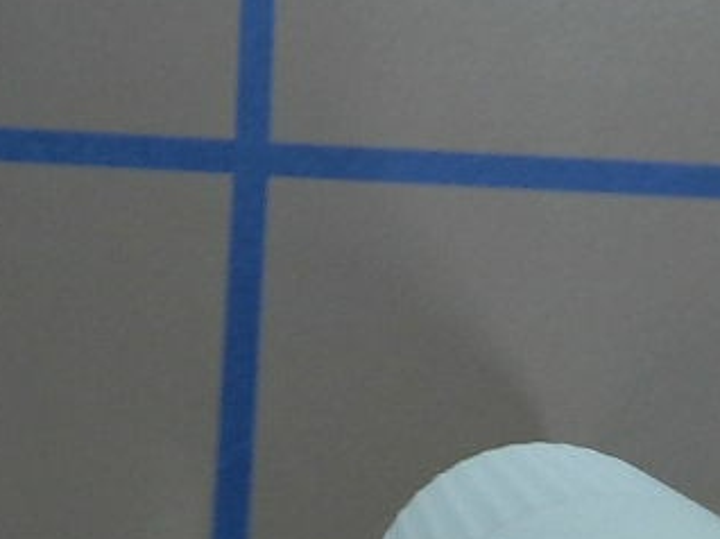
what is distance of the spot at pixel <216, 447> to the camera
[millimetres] Close to 284 mm.
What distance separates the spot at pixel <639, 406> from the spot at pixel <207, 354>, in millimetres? It comes to 119 mm.
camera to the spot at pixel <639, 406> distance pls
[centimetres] Maybe 29.2 cm.
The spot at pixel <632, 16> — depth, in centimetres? Its depth is about 30.4 cm.
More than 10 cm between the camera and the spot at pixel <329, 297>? yep
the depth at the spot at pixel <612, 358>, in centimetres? It's 29.3 cm away.
